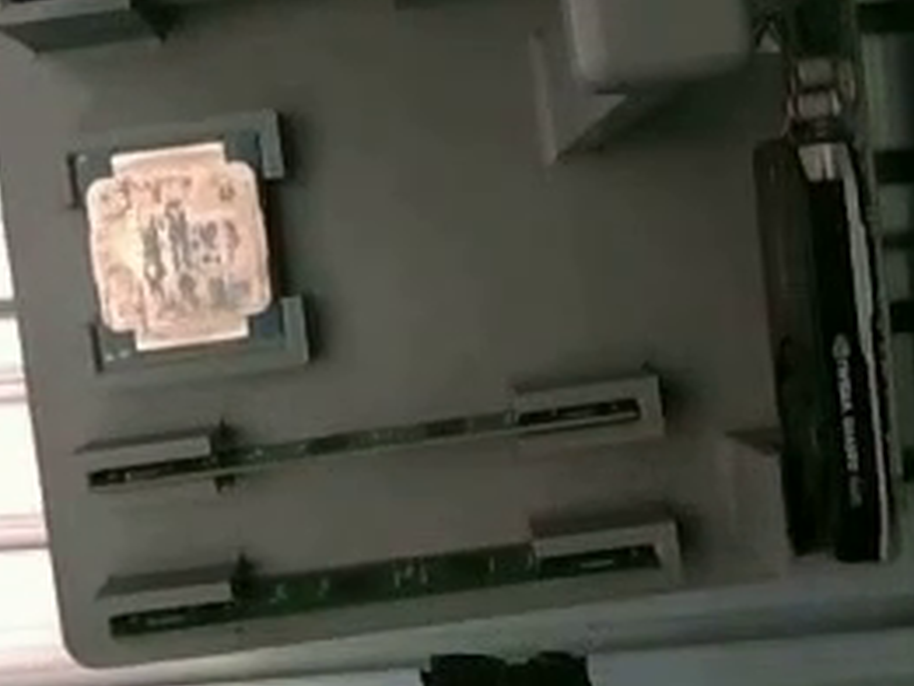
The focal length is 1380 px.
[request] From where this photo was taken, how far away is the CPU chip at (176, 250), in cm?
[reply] Around 34.3 cm.
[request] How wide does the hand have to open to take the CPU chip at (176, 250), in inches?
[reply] Somewhere near 1.8 in.
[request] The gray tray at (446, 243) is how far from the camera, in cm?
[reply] I'd say 35.6 cm.
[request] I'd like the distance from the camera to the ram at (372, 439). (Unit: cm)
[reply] Roughly 35.2 cm.
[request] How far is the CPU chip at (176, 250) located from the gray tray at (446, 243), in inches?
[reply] I get 2.7 in.
